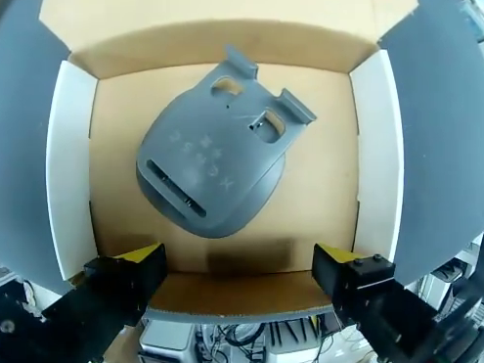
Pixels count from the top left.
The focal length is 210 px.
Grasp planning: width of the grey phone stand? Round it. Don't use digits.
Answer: three inches
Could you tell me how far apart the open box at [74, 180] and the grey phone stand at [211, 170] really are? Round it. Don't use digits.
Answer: four inches
